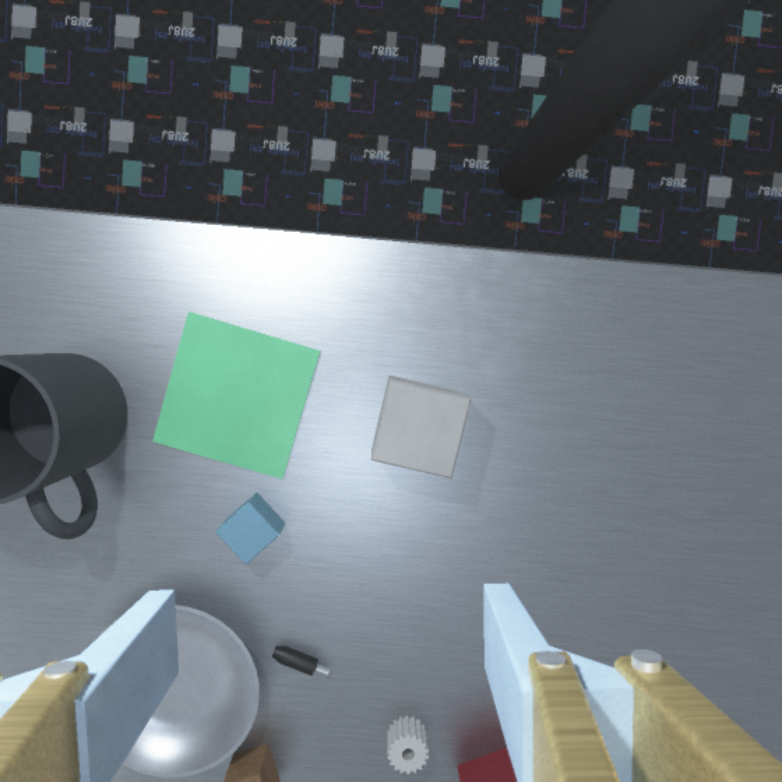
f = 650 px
**Question:** If the end effector wanted to touch the tile at 236,395, how should it shift along each of its own axes?
a) right by 9.4cm, up by 1.9cm, forward by 31.5cm
b) left by 9.4cm, up by 1.9cm, forward by 31.5cm
**Answer:** b

**Question:** Relative to the gripper's current aim, how far over and up or down is the plug?
a) left by 5.1cm, down by 16.8cm
b) right by 5.1cm, down by 16.8cm
c) right by 5.1cm, up by 16.8cm
d) left by 5.1cm, up by 16.8cm
**Answer:** a

**Question:** Find how much the spot at 106,422 is above or below the end effector axis, per the wrist camera.
**Answer:** up by 0.5cm

**Question:** lateral delta fingertips to the cube at 250,528
a) right by 8.0cm
b) left by 8.0cm
**Answer:** b

**Question:** Figure out whether the mug lies left or right of the hand.
a) left
b) right
**Answer:** a

**Question:** How far should I advance the hand so its fingertips are level with the plug?
a) 30.4cm
b) 47.7cm
**Answer:** a

